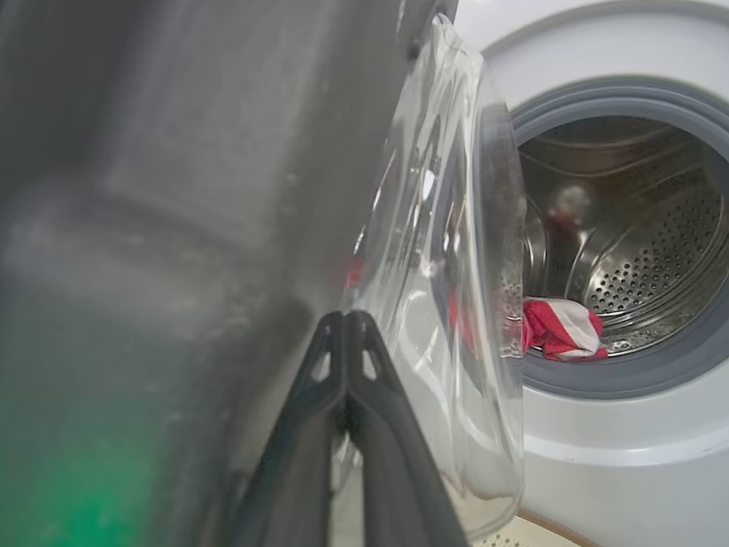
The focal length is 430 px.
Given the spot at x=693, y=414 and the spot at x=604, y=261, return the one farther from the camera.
spot at x=604, y=261

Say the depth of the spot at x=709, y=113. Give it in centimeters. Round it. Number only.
39

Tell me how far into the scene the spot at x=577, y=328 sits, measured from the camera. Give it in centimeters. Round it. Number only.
55

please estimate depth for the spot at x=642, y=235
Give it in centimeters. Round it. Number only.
75

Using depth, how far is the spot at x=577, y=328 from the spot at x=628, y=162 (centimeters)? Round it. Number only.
34

